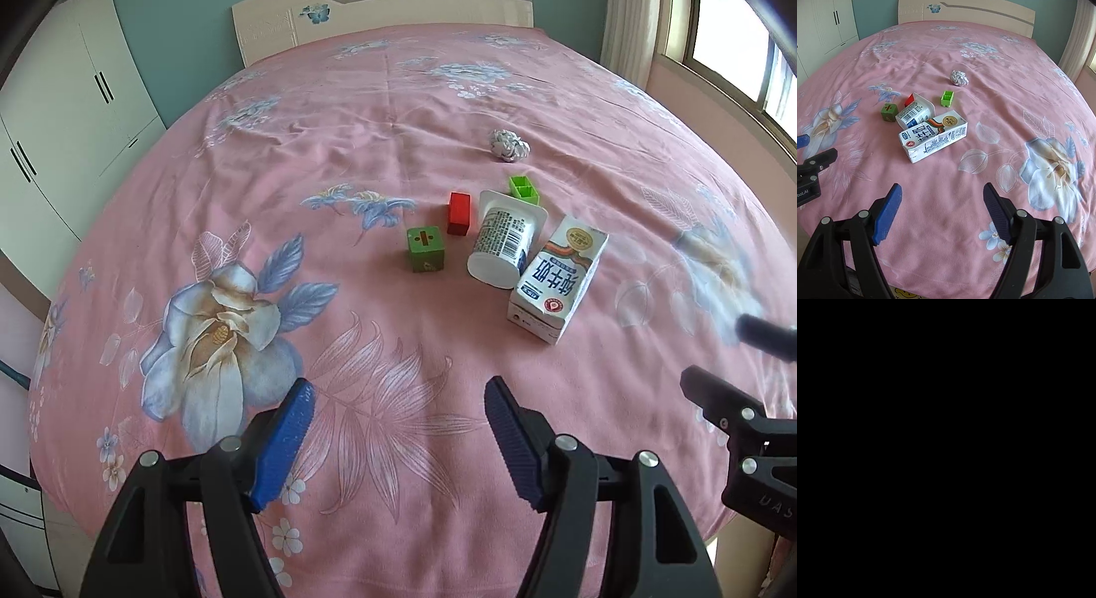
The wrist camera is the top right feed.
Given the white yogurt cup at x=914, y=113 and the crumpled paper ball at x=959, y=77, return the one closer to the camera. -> the white yogurt cup
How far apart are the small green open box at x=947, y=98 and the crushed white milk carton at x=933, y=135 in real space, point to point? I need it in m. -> about 0.135 meters
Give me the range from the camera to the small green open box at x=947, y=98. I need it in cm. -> about 32.6 centimeters
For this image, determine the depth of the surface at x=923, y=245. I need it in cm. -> about 16.9 centimeters
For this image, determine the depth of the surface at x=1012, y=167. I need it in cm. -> about 23.9 centimeters
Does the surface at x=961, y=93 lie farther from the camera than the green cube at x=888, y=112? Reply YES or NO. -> YES
